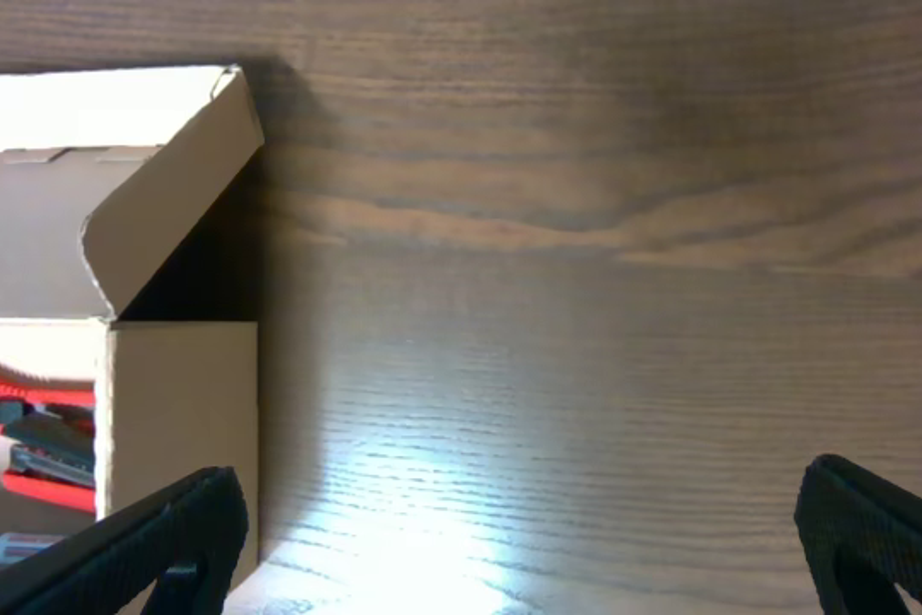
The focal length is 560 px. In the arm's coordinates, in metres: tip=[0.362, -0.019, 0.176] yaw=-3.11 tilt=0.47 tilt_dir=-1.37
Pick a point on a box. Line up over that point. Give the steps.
Box: pixel (111, 151)
Going straight down, the gripper lands at: (543, 388)
Offset right in the image ≈ -0.235 m
Offset up in the image ≈ 0.124 m
Image right, in the arm's axes = (cos(yaw), sin(yaw)) = (cos(-3.11), sin(-3.11)) = (-1.000, -0.032)
Image up, in the arm's axes = (-sin(yaw), cos(yaw)) = (0.032, -1.000)
Move = offset right × image right + offset up × image up = -0.235 × (-1.000, -0.032) + 0.124 × (0.032, -1.000) = (0.239, -0.116) m
New position = tip + move = (0.362, -0.019) + (0.239, -0.116) = (0.601, -0.135) m
Length of the move = √(0.239² + (-0.116)²) = 0.266 m
Already lined up (within 0.02 m)? 0.266 ≥ 0.02, so no
